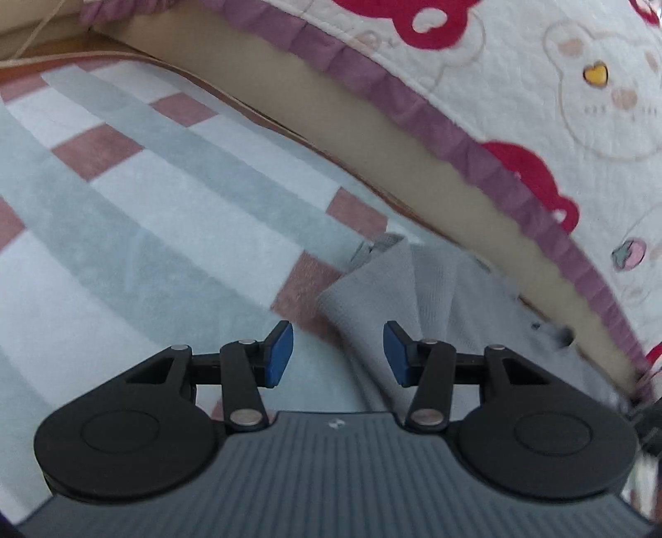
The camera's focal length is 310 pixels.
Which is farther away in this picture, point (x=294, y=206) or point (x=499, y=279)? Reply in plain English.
Probably point (x=499, y=279).
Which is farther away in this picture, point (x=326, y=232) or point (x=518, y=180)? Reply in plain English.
Probably point (x=518, y=180).
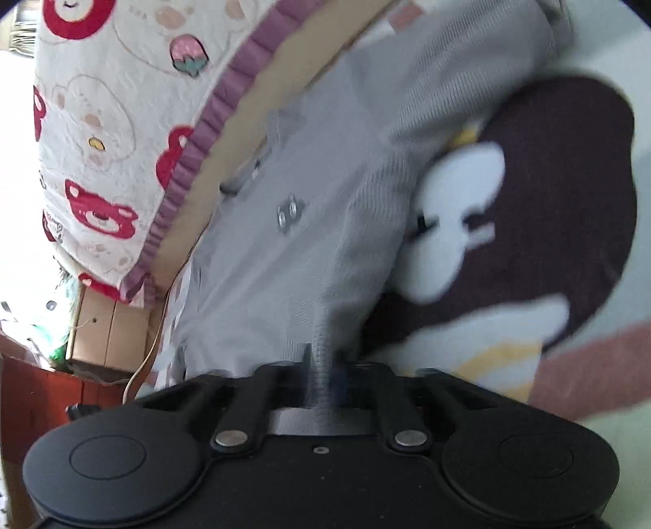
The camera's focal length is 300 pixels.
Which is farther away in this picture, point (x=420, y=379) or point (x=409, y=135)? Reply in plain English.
Probably point (x=409, y=135).
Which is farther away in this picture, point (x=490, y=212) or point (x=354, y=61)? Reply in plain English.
Probably point (x=354, y=61).
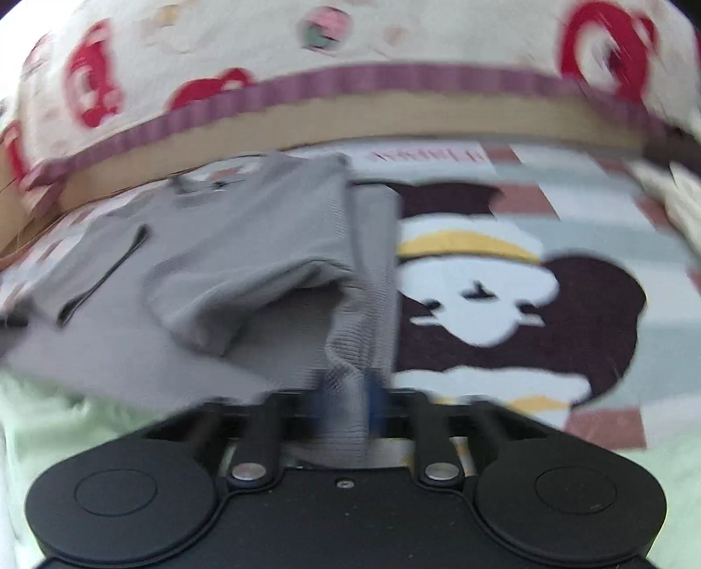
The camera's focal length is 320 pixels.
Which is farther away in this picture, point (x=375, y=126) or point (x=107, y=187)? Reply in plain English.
Probably point (x=107, y=187).
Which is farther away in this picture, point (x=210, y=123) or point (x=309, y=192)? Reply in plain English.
Probably point (x=210, y=123).
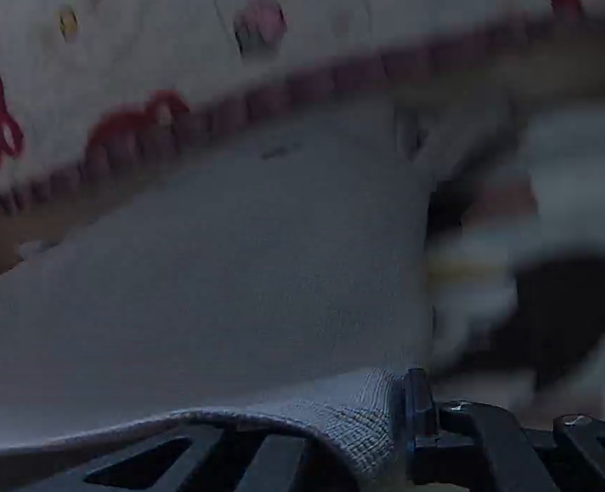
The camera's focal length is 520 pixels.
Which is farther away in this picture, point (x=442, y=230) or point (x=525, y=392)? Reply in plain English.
Probably point (x=442, y=230).
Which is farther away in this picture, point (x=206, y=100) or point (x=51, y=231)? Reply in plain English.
Probably point (x=51, y=231).
